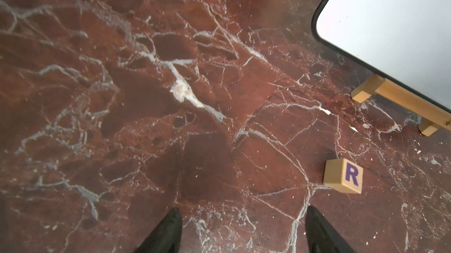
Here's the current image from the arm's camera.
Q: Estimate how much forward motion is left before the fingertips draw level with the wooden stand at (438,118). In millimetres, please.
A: Around 173 millimeters forward.
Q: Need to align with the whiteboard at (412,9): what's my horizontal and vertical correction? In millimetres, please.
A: Adjust 188 millimeters right and 89 millimeters up.
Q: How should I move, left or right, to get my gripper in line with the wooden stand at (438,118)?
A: For the wooden stand at (438,118), it's right.
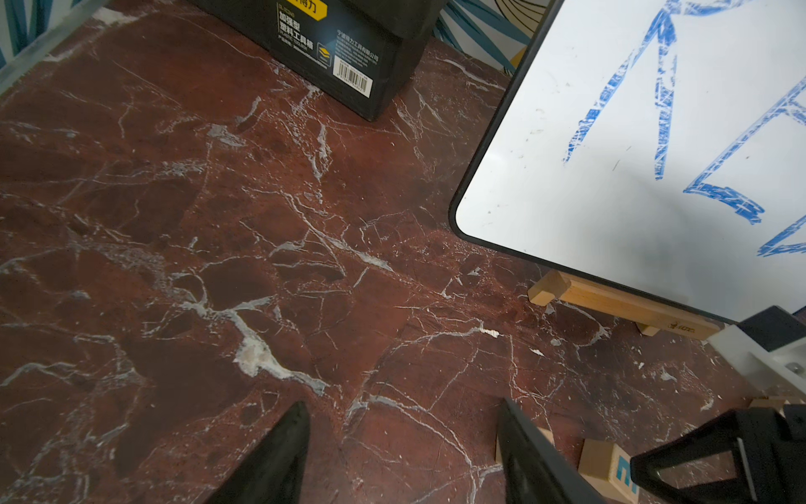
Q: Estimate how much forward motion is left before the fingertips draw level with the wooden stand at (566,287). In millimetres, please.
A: Around 142 millimeters forward.
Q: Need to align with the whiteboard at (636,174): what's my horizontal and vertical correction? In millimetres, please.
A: Adjust 171 millimeters right and 42 millimeters up.
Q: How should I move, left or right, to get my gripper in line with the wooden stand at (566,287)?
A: For the wooden stand at (566,287), it's right.
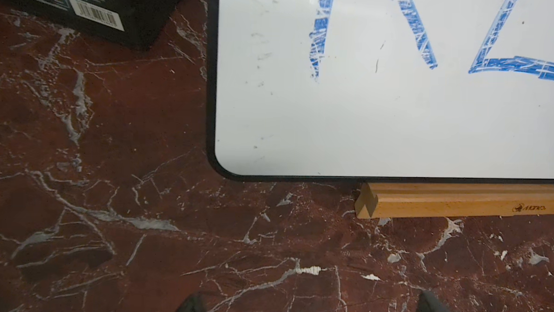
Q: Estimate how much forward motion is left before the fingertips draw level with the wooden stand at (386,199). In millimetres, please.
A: Around 121 millimeters forward.
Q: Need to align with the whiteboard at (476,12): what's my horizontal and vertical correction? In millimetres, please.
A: Adjust 98 millimeters right and 61 millimeters up.
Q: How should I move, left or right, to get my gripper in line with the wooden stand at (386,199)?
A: For the wooden stand at (386,199), it's right.
